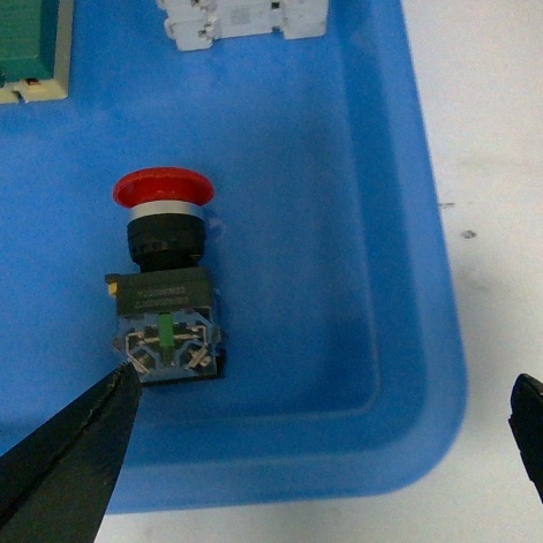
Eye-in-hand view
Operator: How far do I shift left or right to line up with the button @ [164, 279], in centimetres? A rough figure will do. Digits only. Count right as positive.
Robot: -5
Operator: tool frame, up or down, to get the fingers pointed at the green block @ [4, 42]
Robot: up
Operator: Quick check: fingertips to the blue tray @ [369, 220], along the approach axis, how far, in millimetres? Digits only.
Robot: 98
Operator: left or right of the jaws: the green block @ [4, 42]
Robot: left
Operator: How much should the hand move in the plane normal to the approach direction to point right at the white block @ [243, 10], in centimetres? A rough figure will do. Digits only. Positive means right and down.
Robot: -2, -7
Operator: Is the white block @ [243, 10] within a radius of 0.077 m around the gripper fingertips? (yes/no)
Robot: No.
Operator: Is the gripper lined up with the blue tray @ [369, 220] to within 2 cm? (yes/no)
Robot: No.
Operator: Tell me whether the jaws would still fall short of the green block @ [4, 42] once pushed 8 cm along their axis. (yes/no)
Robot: Yes.
